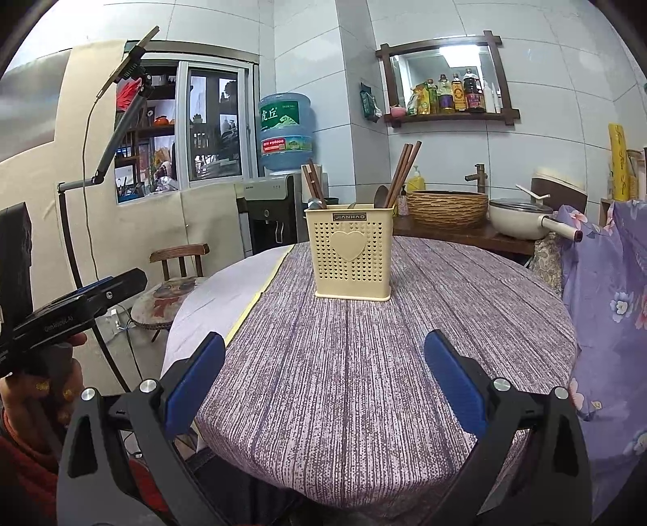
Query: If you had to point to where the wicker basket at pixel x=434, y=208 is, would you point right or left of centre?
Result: right
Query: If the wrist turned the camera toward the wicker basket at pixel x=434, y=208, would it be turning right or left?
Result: right
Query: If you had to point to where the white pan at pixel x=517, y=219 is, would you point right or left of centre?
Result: right
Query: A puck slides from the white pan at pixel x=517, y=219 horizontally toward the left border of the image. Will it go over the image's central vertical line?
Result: yes
